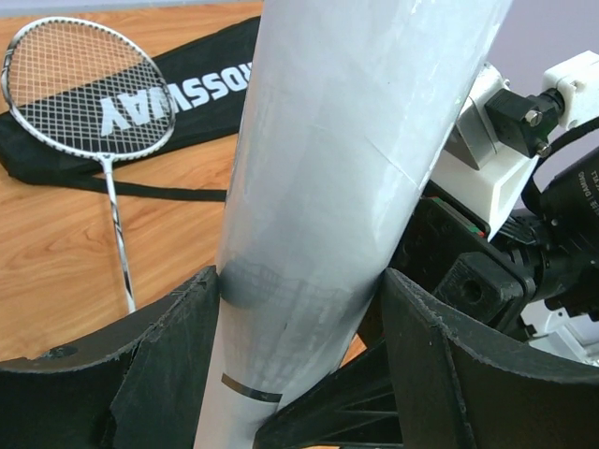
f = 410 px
1. If the robot's other arm moved the racket handle into line with this gripper, toward which side of the image would it move it?
Right
2. How does the racket handle compare with the long white tube in distance from the camera? Answer farther or closer.
Farther
3. Seen in this image, does the gripper lie left or right of the long white tube?
Left
